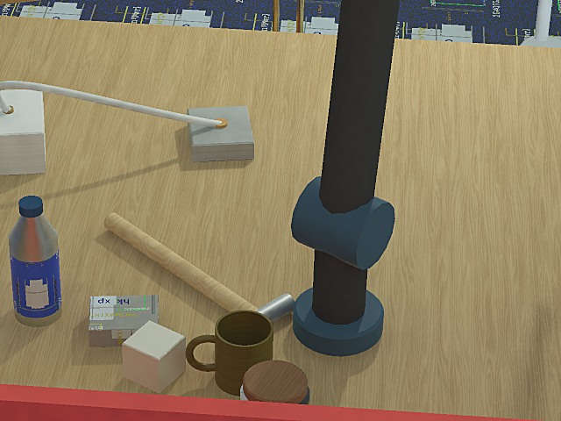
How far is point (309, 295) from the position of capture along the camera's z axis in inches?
93.33

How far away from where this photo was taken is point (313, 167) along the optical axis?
267.3cm

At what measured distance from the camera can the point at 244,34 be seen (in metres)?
2.99

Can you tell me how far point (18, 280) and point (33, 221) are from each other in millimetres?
88

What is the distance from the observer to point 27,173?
264.0 centimetres

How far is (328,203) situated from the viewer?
222.9cm

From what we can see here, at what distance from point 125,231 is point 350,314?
0.37 meters

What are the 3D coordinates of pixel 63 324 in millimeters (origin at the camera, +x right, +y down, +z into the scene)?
(-281, 148, 2364)

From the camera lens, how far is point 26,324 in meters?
2.36

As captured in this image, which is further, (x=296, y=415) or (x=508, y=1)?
(x=508, y=1)

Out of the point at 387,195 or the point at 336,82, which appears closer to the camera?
the point at 336,82

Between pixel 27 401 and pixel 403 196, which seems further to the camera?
pixel 403 196

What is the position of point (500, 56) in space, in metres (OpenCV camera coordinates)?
(0.356, -0.249, 2.947)

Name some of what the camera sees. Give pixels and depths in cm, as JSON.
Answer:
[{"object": "jar", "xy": [275, 383], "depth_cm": 212.2}, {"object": "box", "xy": [119, 317], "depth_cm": 233.3}]

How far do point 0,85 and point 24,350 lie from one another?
0.44 metres

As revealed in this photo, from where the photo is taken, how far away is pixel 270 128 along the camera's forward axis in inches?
108.55

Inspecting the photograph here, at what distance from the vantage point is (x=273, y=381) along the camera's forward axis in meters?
2.12

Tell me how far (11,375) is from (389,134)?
29.85 inches
